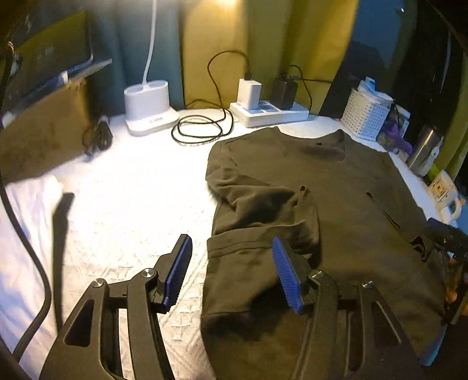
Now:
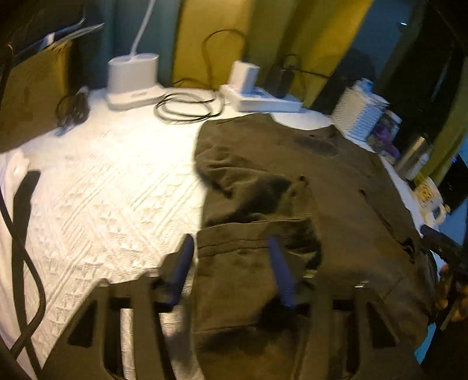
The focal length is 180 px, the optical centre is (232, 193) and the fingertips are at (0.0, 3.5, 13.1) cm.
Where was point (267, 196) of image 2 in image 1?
[267, 208]
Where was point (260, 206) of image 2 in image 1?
[260, 217]
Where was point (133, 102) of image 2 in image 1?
[151, 128]
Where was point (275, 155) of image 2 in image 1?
[280, 168]
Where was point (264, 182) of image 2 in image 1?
[263, 196]
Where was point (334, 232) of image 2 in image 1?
[338, 235]
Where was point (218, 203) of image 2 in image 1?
[224, 216]
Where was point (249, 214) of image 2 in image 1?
[249, 223]
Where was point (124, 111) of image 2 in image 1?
[144, 137]
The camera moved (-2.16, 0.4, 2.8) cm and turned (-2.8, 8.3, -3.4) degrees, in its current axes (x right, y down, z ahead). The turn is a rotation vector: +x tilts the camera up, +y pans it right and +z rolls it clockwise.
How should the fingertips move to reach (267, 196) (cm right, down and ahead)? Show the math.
In image 1: (267, 208)
Lens distortion: small
With the camera's turn undone = (267, 208) rotated by (2.8, -8.3, 3.4) degrees = (240, 200)
Parallax in x = 240 − 267 = -27 px
Pixels from centre = 240 − 232 = 8 px
Depth = (focal length × move right − pixels from centre × move ahead) ÷ parallax = (180 × (-2.16) − 8 × 2.8) ÷ (-27) = (-388.8 − 22.4) ÷ (-27) = -411.2 ÷ (-27) = 15.2 cm
Right of the camera = (x − centre x) × depth ÷ focal length = (267 − 232) × 15.2 ÷ 180 = 3.0 cm
Down from the camera = (y − centre y) × depth ÷ focal length = (196 − 193) × 15.2 ÷ 180 = 0.3 cm
Offset = (right, down, depth) − fingertips = (3.0, 0.3, 15.2) − (0.0, 3.5, 13.1) = (3.0, -3.2, 2.1) cm
Would closing now pinch that exact spot? no
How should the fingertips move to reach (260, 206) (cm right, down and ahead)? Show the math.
In image 1: (260, 217)
Lens distortion: small
With the camera's turn undone = (260, 217) rotated by (2.8, -8.3, 3.4) degrees = (232, 209)
Parallax in x = 232 − 260 = -28 px
Pixels from centre = 232 − 232 = 0 px
Depth = (focal length × move right − pixels from centre × move ahead) ÷ parallax = (180 × (-2.16) − 0 × 2.8) ÷ (-28) = (-388.8 − 0) ÷ (-28) = -388.8 ÷ (-28) = 13.9 cm
Right of the camera = (x − centre x) × depth ÷ focal length = (260 − 232) × 13.9 ÷ 180 = 2.2 cm
Down from the camera = (y − centre y) × depth ÷ focal length = (206 − 193) × 13.9 ÷ 180 = 1.0 cm
Offset = (right, down, depth) − fingertips = (2.2, 1.0, 13.9) − (0.0, 3.5, 13.1) = (2.2, -2.5, 0.8) cm
Would closing now pinch that exact spot? no
